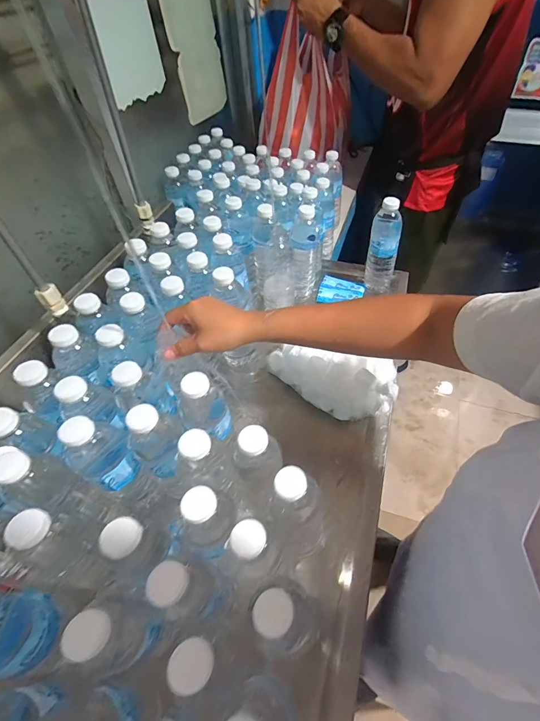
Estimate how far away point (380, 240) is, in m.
0.717
